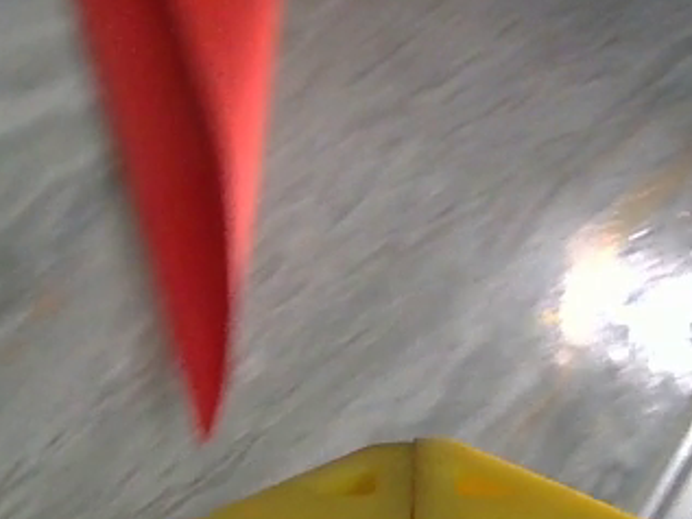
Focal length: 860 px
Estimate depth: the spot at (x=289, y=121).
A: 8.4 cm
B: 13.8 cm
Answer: B
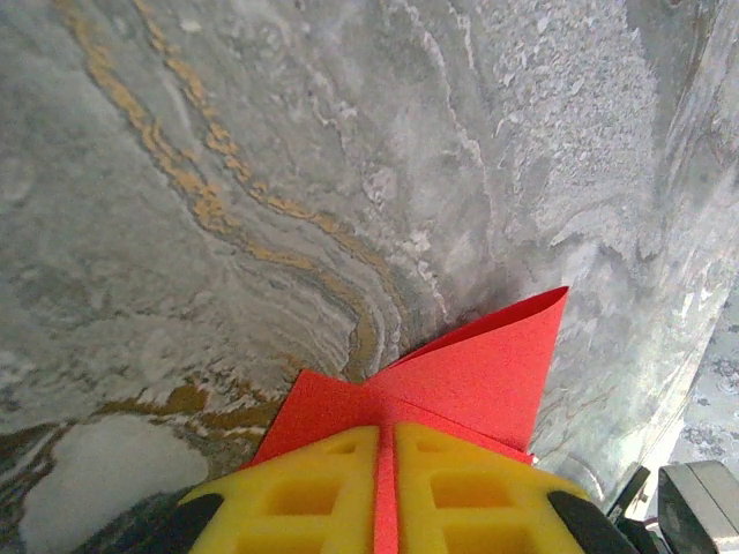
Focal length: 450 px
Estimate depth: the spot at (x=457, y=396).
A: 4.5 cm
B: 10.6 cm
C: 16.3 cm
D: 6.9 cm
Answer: B
